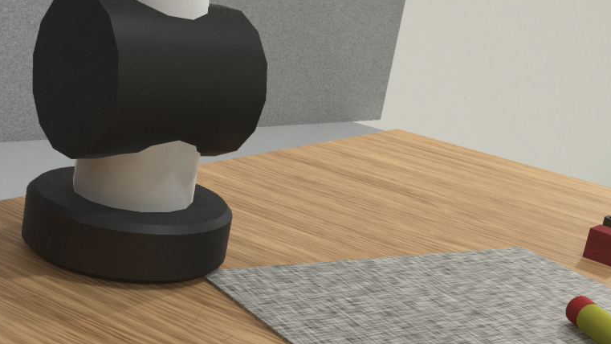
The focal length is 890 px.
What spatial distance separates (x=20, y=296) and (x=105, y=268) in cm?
4.9

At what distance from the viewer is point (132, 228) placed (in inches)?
18.98

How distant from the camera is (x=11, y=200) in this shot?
0.599 metres

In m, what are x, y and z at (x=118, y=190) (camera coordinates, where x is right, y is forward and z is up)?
(-0.105, 0.501, -0.010)

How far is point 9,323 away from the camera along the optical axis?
0.423m

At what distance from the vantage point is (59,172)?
1.809 feet

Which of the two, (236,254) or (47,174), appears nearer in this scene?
(47,174)

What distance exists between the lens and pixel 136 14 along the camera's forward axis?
0.473 m

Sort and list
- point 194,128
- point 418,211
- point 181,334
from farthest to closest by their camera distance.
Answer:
point 418,211 > point 194,128 > point 181,334

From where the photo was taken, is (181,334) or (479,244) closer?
(181,334)

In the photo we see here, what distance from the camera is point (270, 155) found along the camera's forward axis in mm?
878

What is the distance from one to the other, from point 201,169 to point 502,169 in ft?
1.349

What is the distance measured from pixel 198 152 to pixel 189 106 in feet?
0.153

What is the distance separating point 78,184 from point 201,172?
0.253 m

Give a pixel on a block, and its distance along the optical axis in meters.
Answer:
(605, 245), 0.719 meters

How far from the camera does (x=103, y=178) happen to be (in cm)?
50.2

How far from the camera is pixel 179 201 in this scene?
52.0 cm

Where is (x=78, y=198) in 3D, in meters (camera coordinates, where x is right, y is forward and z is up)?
(-0.130, 0.508, -0.015)
